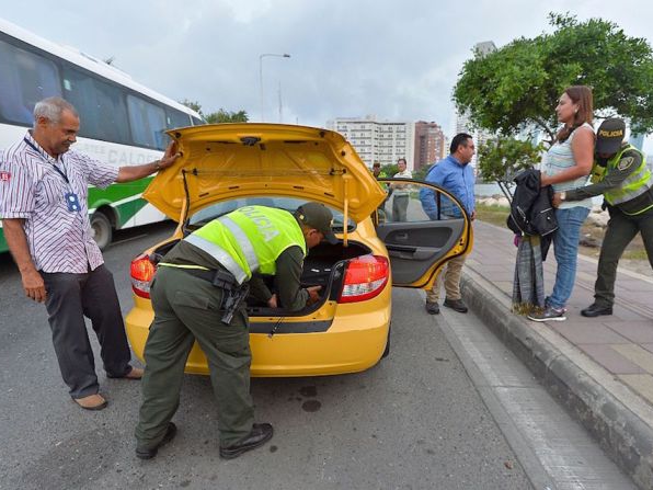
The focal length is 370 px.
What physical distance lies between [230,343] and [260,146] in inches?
55.2

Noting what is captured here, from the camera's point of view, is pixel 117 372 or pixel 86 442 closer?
pixel 86 442

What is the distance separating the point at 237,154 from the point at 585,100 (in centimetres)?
264

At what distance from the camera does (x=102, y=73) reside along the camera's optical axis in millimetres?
6963

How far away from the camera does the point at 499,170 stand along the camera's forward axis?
17.6 m

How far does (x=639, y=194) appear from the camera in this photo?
287cm

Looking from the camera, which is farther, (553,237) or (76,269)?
(553,237)

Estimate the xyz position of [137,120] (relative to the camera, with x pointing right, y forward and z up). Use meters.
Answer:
(-3.94, 7.97, 2.61)

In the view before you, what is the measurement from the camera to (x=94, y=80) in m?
6.81

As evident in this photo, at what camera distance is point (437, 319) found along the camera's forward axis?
12.6 feet

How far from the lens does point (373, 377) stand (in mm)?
2736

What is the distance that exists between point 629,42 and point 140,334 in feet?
41.4

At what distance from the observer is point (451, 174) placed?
3857 millimetres

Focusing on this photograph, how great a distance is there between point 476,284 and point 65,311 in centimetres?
400

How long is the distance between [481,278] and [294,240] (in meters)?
3.57

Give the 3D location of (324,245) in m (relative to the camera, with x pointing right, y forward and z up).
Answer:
(-0.01, 3.08, 0.00)

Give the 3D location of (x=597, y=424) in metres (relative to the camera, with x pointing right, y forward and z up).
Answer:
(1.52, 2.03, -1.01)

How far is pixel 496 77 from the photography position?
31.3 ft

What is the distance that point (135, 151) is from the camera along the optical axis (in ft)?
25.7

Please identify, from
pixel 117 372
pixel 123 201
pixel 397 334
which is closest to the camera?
pixel 117 372

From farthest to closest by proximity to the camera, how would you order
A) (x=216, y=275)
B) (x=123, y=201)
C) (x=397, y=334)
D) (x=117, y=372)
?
(x=123, y=201)
(x=397, y=334)
(x=117, y=372)
(x=216, y=275)

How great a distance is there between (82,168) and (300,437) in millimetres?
2267

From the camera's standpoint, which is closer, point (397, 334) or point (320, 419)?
point (320, 419)
